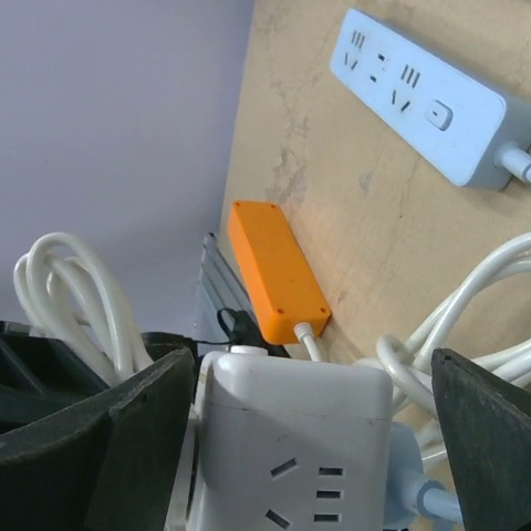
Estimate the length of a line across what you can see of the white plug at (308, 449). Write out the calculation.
Physical size ≈ 5.4 cm
Opposite edges: (200, 441), (387, 456)
Size in the image = √((387 − 200)² + (456 − 441)²) = 188 px
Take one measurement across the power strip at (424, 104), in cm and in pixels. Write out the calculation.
Physical size ≈ 4.1 cm
Opposite edges: (406, 140), (447, 64)
Size in the image = √((447 − 406)² + (140 − 64)²) = 86 px
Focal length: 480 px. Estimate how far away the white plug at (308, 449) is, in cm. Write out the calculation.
Depth = focal length × physical size ÷ size in the image = 480 × 5.4 ÷ 188 = 13.8 cm
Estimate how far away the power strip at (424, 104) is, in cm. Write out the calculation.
Depth = focal length × physical size ÷ size in the image = 480 × 4.1 ÷ 86 = 22.9 cm
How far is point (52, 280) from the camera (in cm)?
20.5
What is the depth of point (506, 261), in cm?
20.5
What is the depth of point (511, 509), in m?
0.09
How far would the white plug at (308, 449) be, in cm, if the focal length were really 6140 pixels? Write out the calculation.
Depth = focal length × physical size ÷ size in the image = 6140 × 5.4 ÷ 188 = 176.4 cm
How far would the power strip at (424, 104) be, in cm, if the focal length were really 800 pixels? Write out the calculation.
Depth = focal length × physical size ÷ size in the image = 800 × 4.1 ÷ 86 = 38.1 cm
